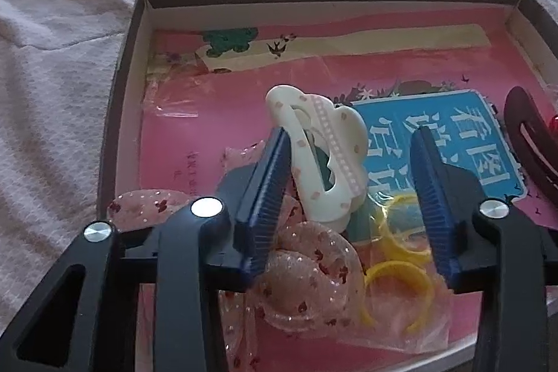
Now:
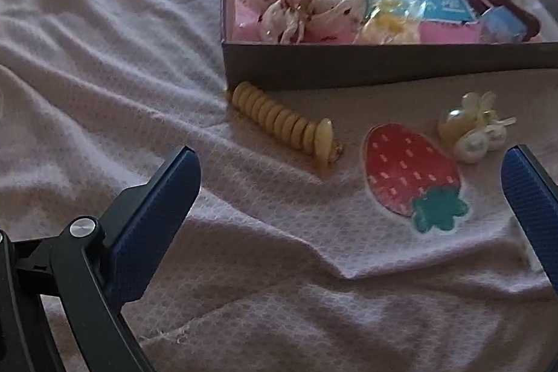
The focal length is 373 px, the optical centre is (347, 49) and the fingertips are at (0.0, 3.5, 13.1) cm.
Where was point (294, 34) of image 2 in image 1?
[239, 349]
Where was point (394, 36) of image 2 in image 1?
[412, 306]
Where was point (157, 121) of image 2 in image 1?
out of view
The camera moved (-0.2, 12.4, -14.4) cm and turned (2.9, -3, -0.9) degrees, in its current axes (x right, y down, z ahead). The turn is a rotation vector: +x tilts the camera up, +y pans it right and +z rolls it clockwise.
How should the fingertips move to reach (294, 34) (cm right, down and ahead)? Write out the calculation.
Same point in image 1: (239, 349)
Lens distortion: too large to triangulate
Estimated depth ~ 24.1 cm
Right of the camera = (x - centre x) * depth / focal length = (294 - 347) * 24.1 / 373 = -3.4 cm
Down from the camera = (y - centre y) * depth / focal length = (34 - 49) * 24.1 / 373 = -1.0 cm
Offset = (right, down, depth) - fingertips = (-3.4, -1.0, 24.1) - (0.0, 3.5, 13.1) = (-3.4, -4.5, 11.0) cm
If I closed now, would that point be between the fingertips? no
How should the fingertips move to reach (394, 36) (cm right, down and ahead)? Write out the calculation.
Same point in image 1: (412, 306)
Lens distortion: too large to triangulate
Estimated depth ~ 26.6 cm
Right of the camera = (x - centre x) * depth / focal length = (394 - 347) * 26.6 / 373 = 3.4 cm
Down from the camera = (y - centre y) * depth / focal length = (36 - 49) * 26.6 / 373 = -0.9 cm
Offset = (right, down, depth) - fingertips = (3.4, -0.9, 26.6) - (0.0, 3.5, 13.1) = (3.4, -4.4, 13.5) cm
If I closed now, would that point be between the fingertips? no
